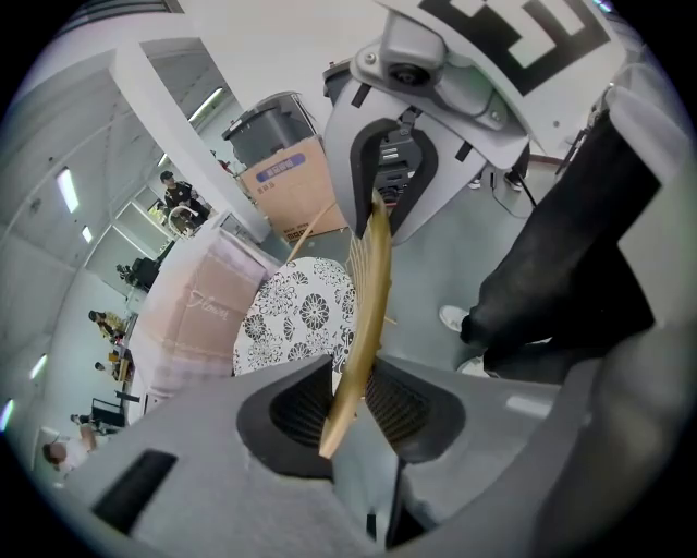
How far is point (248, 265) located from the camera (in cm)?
62.9

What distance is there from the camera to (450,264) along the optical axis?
84.6 cm

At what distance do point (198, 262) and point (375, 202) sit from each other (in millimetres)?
607

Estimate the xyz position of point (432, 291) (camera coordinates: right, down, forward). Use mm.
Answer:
(438, 83, 801)

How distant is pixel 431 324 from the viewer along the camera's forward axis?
71.9 cm

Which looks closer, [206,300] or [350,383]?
[350,383]

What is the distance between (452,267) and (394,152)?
0.820m

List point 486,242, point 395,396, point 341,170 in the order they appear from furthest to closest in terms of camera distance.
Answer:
1. point 486,242
2. point 341,170
3. point 395,396

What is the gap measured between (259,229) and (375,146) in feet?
5.880

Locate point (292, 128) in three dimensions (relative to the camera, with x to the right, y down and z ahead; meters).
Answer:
(-0.399, -1.048, 0.900)

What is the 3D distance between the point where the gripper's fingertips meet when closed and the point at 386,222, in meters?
0.097

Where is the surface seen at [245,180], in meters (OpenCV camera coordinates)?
(-0.741, -0.686, 0.973)

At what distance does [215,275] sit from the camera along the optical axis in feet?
1.594

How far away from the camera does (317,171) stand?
0.943 m

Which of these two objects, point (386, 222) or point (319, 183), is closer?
point (386, 222)

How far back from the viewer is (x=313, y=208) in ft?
3.816

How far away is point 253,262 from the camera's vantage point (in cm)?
65.0

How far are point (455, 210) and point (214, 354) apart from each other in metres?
1.586

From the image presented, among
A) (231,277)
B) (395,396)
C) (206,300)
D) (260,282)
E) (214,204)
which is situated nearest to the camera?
(395,396)

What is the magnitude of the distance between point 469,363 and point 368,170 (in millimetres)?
781

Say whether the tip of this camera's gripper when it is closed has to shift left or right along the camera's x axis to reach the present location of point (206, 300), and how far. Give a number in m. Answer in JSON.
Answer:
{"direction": "left", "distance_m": 0.487}

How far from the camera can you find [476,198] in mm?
1041

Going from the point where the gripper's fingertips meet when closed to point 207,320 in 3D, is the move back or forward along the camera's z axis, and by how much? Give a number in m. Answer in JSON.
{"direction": "forward", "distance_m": 0.337}

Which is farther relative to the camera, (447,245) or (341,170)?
(447,245)

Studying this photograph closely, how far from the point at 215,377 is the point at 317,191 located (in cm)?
116.1

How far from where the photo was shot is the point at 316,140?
0.788m

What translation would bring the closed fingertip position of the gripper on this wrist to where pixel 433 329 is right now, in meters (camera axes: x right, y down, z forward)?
(0.392, 0.201, 0.592)
